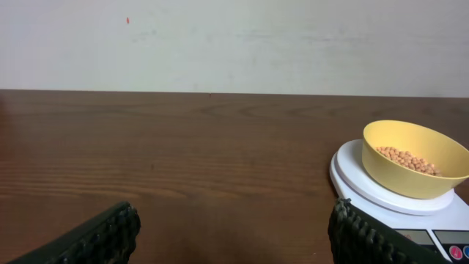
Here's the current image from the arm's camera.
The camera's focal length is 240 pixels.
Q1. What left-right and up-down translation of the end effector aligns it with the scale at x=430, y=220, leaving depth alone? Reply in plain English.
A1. For the TCP to aim directly at the scale, the required in-plane correction is 0.225 meters right and 0.140 meters down.

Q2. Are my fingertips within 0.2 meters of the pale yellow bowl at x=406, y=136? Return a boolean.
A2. false

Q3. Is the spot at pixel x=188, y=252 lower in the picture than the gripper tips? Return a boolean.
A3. True.

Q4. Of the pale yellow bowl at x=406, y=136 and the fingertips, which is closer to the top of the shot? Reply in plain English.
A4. The pale yellow bowl at x=406, y=136 is nearer the top of the shot than the fingertips.

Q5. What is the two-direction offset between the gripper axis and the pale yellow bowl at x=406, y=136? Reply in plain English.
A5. In the gripper's own frame, pointing the fingers straight at the pale yellow bowl at x=406, y=136 calls for a shift of 0.246 meters right and 0.083 meters down.

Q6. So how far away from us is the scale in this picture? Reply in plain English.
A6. The scale sits 0.273 meters from the camera.

